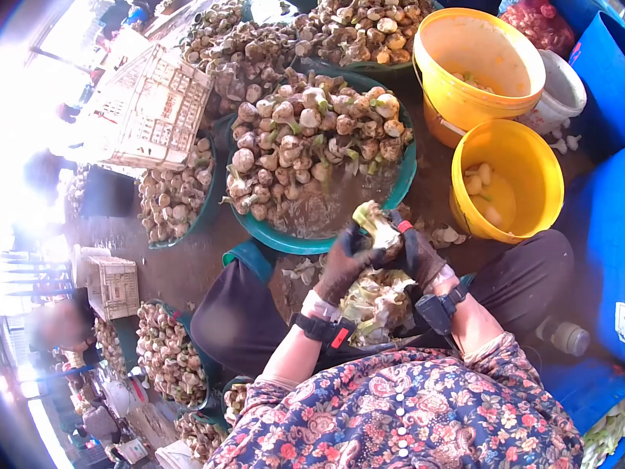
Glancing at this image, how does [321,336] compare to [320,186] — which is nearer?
[321,336]

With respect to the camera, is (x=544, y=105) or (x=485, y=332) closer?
(x=485, y=332)

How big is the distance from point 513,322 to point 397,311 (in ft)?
1.015

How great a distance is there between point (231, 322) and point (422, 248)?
1.346 feet

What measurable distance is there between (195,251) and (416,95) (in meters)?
1.046

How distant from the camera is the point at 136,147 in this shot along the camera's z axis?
49.7 cm

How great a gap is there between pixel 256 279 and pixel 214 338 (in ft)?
0.560

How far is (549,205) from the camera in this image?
32.9 cm

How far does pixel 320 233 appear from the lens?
65.0 centimetres

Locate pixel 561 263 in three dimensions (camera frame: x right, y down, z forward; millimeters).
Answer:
(404, 45, 232)

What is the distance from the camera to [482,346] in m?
0.268

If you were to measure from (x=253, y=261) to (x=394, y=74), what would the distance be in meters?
0.635

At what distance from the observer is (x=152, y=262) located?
47.43 inches

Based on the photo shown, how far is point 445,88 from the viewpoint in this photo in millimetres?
353

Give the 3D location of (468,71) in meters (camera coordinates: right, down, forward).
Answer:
(0.447, -0.501, 0.483)

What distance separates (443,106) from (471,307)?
43.9cm

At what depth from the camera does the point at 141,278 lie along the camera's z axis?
4.162ft

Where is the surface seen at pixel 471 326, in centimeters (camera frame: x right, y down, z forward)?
(24.0, 14.2, 29.0)

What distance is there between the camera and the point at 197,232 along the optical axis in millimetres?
1020

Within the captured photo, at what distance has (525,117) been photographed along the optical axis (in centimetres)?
46.3
